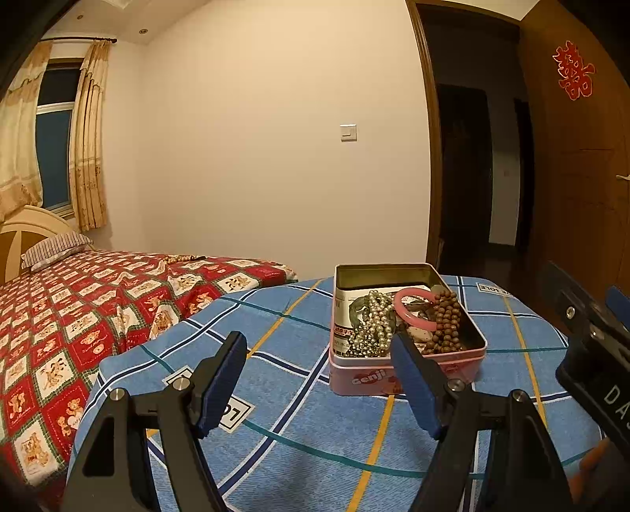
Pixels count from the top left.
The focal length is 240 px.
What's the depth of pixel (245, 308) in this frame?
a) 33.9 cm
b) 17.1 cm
a
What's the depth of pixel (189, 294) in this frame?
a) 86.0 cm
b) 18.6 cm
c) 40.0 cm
c
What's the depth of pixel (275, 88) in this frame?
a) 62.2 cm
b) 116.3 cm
b
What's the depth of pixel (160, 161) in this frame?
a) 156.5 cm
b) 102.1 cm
a
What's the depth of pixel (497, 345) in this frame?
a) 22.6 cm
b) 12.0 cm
a
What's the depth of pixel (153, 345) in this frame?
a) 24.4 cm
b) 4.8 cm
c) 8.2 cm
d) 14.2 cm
a
